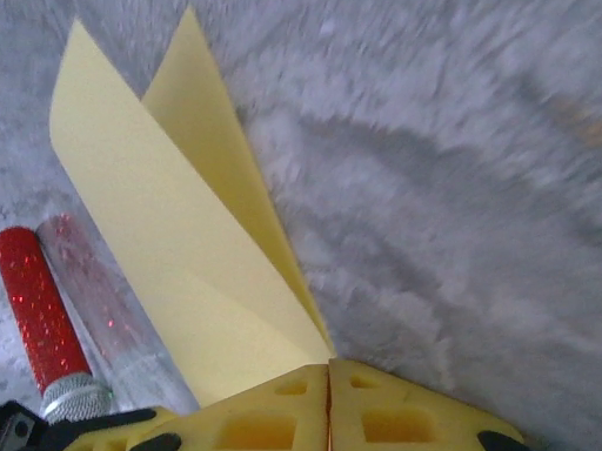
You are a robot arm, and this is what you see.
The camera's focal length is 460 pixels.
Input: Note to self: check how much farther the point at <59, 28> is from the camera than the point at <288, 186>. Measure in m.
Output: Around 0.101 m.
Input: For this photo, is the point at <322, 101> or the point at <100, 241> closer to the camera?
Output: The point at <322, 101>.
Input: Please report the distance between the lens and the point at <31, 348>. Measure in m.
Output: Around 0.394 m.
